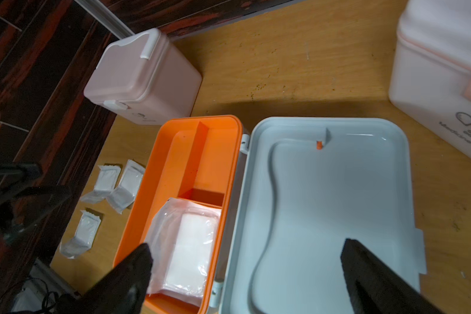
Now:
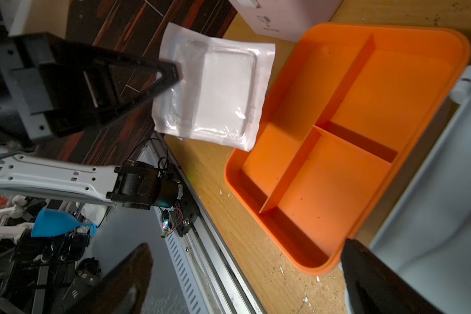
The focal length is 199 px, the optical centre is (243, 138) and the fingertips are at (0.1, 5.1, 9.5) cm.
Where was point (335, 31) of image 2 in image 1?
[180, 123]
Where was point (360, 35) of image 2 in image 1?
[194, 123]
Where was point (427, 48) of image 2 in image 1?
[230, 125]
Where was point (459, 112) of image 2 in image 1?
[248, 158]
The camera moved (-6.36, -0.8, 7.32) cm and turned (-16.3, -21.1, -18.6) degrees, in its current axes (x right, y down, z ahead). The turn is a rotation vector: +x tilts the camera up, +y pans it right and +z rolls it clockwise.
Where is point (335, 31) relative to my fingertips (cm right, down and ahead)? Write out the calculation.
Same point in image 1: (180, 123)
Lens distortion: small
Without the rotation = (180, 123) rotated by (16.3, 21.1, 18.6) degrees = (271, 57)
Disparity in x = 271 - 335 = -64 px
Pixels from centre = 271 - 243 = 28 px
Depth = (focal length · move right - pixels from centre · move ahead) / disparity = (199 · (-6.36) - 28 · 7.32) / (-64) = (-1265.64 - 204.96) / (-64) = -1470.6 / (-64) = 23.0 cm
Right of the camera ≈ 10.6 cm
Down from the camera ≈ -11.5 cm
Offset = (right, down, depth) - fingertips = (10.6, -11.5, 23.0) - (0.1, 5.1, 9.5) = (10.5, -16.6, 13.5) cm
Between the fingers? no
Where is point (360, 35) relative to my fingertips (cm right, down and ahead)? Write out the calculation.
Same point in image 1: (194, 123)
Lens distortion: small
Without the rotation = (194, 123) rotated by (16.3, 21.1, 18.6) degrees = (284, 60)
Disparity in x = 284 - 360 = -76 px
Pixels from centre = 284 - 243 = 41 px
Depth = (focal length · move right - pixels from centre · move ahead) / disparity = (199 · (-6.36) - 41 · 7.32) / (-76) = (-1265.64 - 300.12) / (-76) = -1565.76 / (-76) = 20.6 cm
Right of the camera ≈ 12.0 cm
Down from the camera ≈ -10.0 cm
Offset = (right, down, depth) - fingertips = (12.0, -10.0, 20.6) - (0.1, 5.1, 9.5) = (11.9, -15.1, 11.1) cm
Between the fingers? no
